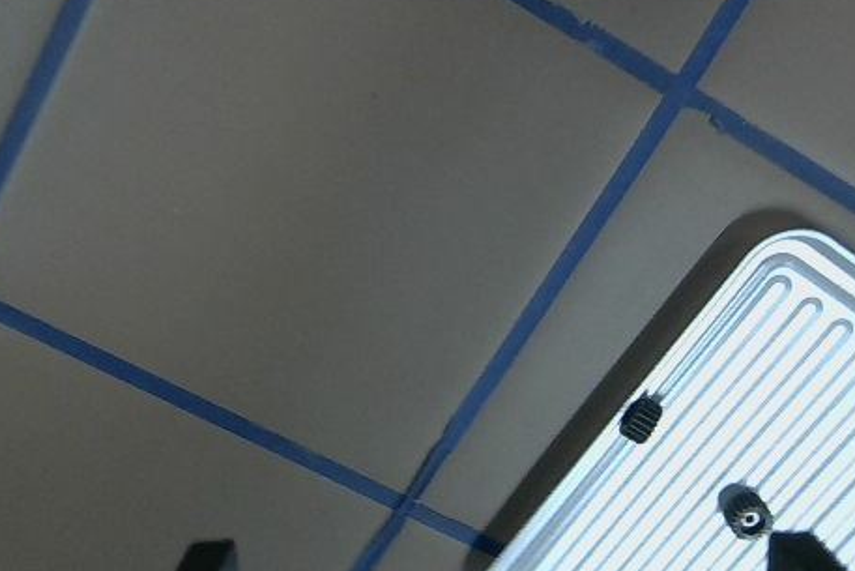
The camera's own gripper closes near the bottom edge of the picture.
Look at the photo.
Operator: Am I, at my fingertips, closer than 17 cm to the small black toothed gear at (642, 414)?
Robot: No.
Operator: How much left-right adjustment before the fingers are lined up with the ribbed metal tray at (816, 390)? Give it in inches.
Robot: 6.8 in to the right.
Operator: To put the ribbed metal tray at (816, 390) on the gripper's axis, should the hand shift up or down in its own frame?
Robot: Down.
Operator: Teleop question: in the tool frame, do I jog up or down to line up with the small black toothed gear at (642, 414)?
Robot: Down.
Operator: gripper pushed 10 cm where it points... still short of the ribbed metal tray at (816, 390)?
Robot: Yes.
